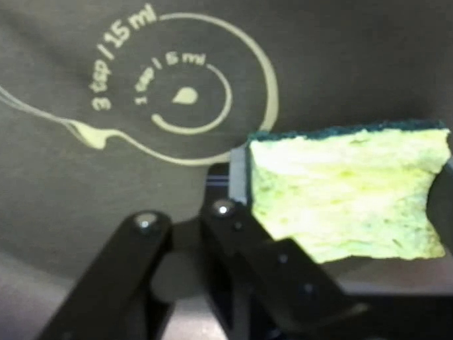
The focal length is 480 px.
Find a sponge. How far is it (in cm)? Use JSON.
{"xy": [348, 189], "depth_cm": 15.4}
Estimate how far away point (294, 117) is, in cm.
16.1
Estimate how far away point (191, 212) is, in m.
0.188
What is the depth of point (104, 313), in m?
0.088
